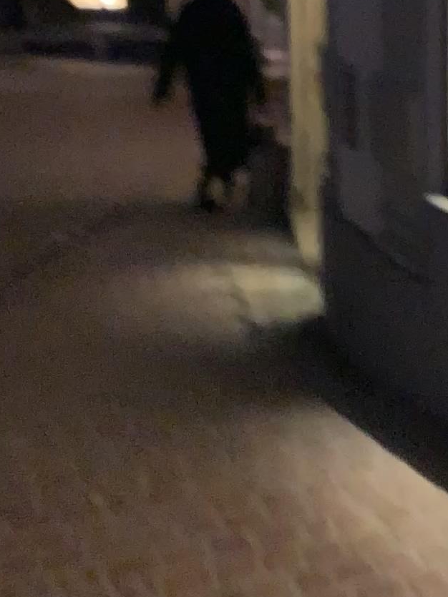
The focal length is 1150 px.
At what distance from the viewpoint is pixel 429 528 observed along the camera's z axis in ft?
8.46

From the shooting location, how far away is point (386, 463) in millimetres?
2932

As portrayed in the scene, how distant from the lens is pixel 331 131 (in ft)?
11.7

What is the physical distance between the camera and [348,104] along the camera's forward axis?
135 inches

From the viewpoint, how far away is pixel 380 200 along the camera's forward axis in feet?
10.9

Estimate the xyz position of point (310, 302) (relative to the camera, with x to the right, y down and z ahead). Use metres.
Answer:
(0.33, 0.02, 4.39)

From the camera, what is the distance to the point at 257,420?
10.7ft

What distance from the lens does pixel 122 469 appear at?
3039 millimetres

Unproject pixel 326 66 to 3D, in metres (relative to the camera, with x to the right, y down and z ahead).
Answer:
(0.32, -0.72, 3.52)

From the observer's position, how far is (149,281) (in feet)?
15.6

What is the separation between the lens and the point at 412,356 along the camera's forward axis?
323 centimetres
